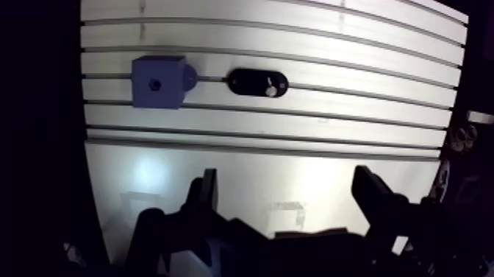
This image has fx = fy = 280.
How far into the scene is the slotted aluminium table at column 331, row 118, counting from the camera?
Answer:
It's about 51.6 centimeters away.
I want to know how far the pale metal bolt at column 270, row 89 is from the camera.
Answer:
Approximately 43.4 centimeters.
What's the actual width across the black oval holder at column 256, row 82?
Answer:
About 4.5 centimeters.
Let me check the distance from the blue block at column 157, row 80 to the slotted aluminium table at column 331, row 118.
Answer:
Estimated: 32.3 centimeters.
